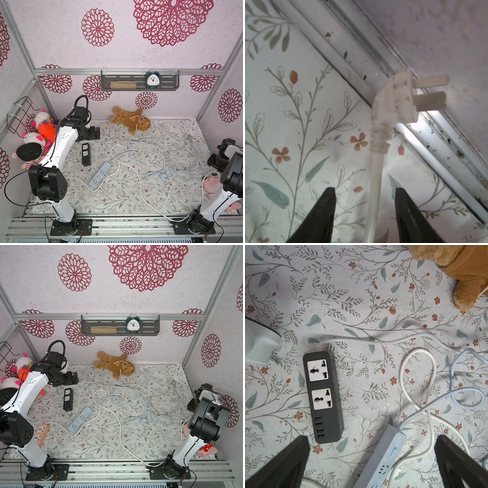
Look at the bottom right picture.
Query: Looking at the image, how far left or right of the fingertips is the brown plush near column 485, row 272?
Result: For the brown plush near column 485, row 272: 8.8 in to the right.
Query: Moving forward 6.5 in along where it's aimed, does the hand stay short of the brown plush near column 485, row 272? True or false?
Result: True.
